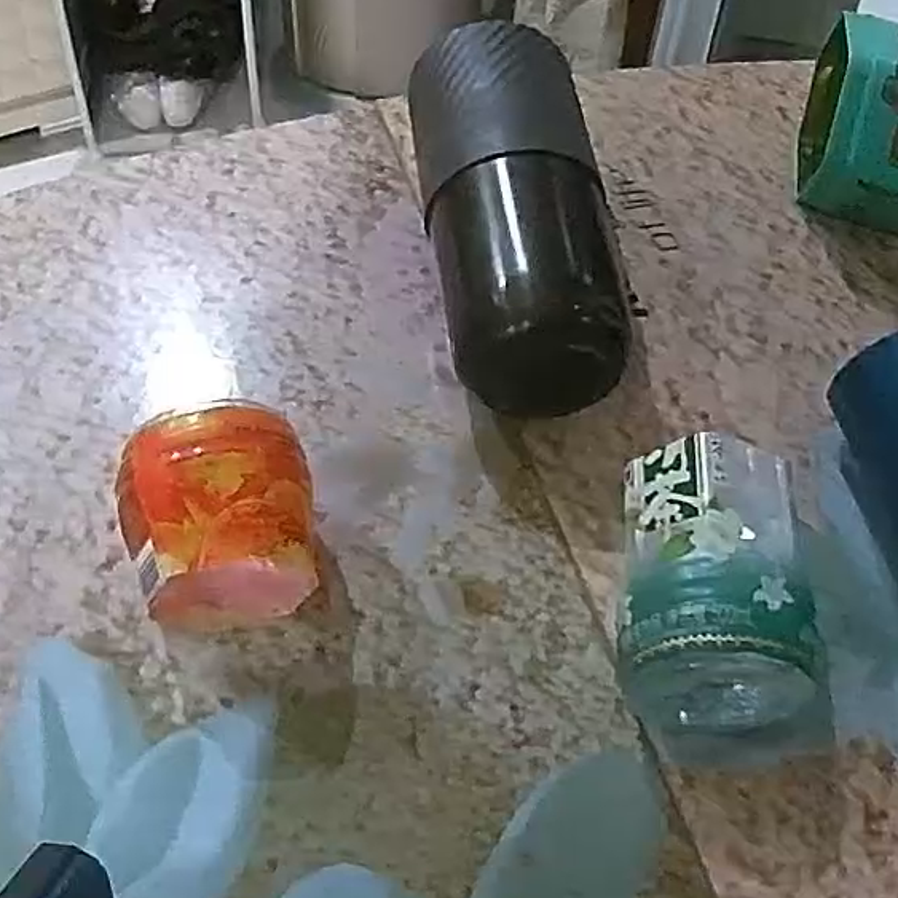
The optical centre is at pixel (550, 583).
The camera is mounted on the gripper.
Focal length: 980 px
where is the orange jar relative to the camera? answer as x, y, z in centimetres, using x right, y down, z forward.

(-10.0, -2.8, 28.4)

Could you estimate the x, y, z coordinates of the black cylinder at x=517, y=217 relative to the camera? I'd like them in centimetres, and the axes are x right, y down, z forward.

(-0.7, -13.2, 34.4)

